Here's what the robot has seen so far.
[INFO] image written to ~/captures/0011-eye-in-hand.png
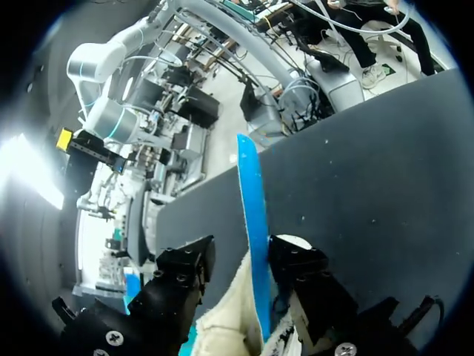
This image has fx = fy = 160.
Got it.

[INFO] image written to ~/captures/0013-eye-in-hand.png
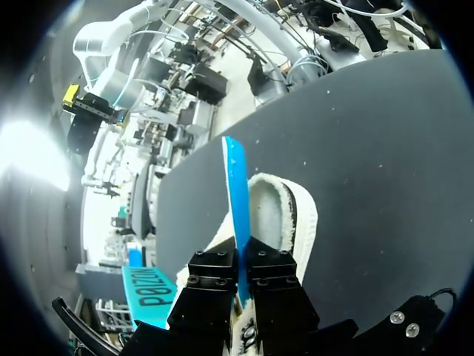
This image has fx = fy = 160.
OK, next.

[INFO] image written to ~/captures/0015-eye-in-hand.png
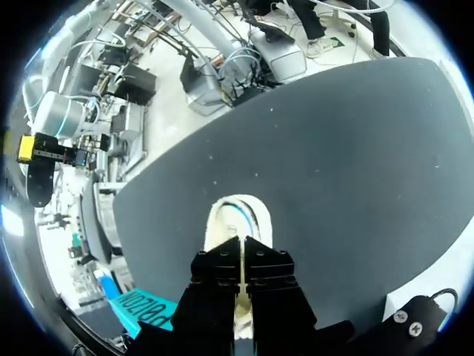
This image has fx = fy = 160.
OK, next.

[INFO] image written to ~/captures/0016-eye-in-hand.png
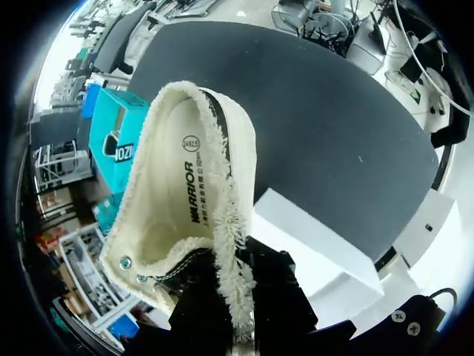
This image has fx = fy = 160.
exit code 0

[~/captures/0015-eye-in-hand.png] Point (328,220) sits 0.18 meters from the camera.
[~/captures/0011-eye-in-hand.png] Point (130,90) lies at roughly 3.54 meters from the camera.
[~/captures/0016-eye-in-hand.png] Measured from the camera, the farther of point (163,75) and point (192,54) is point (163,75).
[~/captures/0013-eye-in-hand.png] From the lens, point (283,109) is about 0.20 meters away.
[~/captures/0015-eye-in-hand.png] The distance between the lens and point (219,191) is 0.25 meters.
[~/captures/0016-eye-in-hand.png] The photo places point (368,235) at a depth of 0.29 meters.
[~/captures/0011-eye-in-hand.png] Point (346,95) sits 0.63 meters from the camera.
